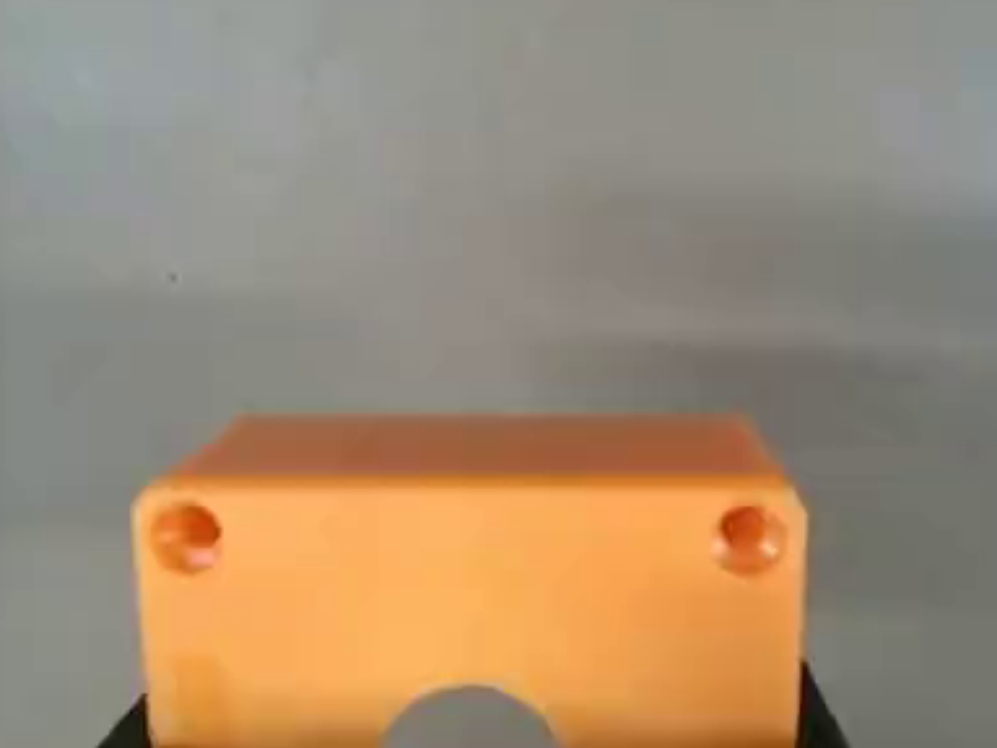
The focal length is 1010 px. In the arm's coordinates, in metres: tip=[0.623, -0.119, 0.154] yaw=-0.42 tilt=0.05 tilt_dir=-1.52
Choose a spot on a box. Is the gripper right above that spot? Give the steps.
Box: at (468, 577)
Where the gripper would land: (496, 681)
Offset right in the image ~ -0.001 m
Offset up in the image ~ 0.031 m
Image right, in the arm's axes = (cos(yaw), sin(yaw)) = (cos(-0.42), sin(-0.42)) = (0.913, -0.408)
Image up, in the arm's axes = (-sin(yaw), cos(yaw)) = (0.408, 0.913)
Move = offset right * image right + offset up * image up = -0.001 * (0.913, -0.408) + 0.031 * (0.408, 0.913) = (0.012, 0.029) m
Goal = tip + move = (0.623, -0.119) + (0.012, 0.029) = (0.635, -0.090) m
Distance to move = sqrt(0.012**2 + 0.029**2) = 0.031 m
Lined up (within 0.02 m)? 0.031 >= 0.02, so no
